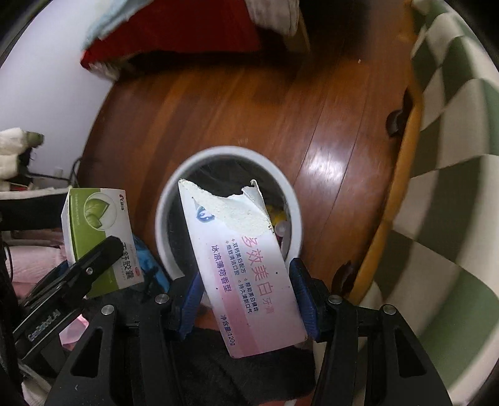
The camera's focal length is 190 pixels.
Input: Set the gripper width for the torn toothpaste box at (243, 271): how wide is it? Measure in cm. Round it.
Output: The torn toothpaste box at (243, 271) is approximately 4 cm in width.
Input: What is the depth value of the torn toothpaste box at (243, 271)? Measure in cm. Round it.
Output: Measured from the camera, the torn toothpaste box at (243, 271) is 10 cm away.
